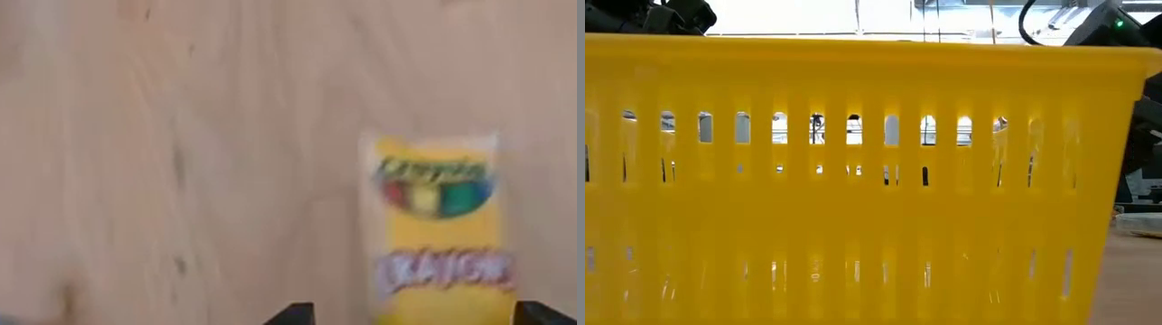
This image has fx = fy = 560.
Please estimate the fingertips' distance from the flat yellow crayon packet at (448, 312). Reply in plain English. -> That's about 0.3 inches.
